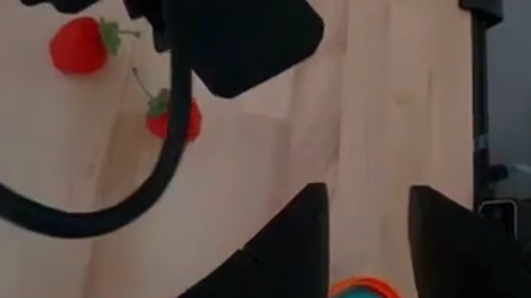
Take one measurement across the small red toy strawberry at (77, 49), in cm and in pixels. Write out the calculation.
Physical size ≈ 5.2 cm
Endpoints: (56, 67), (112, 22)
Size in pixels = √((112 − 56)² + (67 − 22)²) = 72 px
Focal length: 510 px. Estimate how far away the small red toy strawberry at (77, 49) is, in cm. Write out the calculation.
Depth = focal length × physical size / size in pixels = 510 × 5.2 / 72 = 36.8 cm
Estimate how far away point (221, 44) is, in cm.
21.0
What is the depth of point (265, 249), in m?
0.074
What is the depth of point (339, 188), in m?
0.446
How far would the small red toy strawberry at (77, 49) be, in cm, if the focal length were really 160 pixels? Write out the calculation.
Depth = focal length × physical size / size in pixels = 160 × 5.2 / 72 = 11.6 cm
